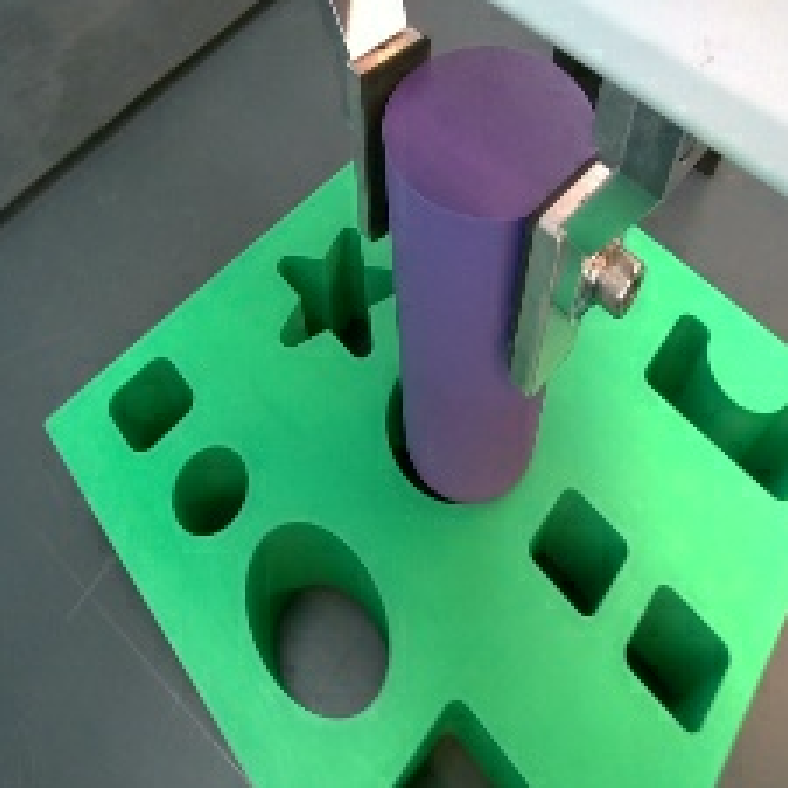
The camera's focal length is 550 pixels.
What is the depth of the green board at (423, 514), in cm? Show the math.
Actual size ≈ 25.3 cm
Opposite edges: (96, 380), (770, 657)
Size in the image = √((770 - 96)² + (657 - 380)²) = 729 px
Distance from the camera = focal length × actual size / size in the image = 550 × 25.3 / 729 = 19.1 cm
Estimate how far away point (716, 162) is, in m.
0.35
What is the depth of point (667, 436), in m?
0.21
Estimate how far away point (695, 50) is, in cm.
6.7
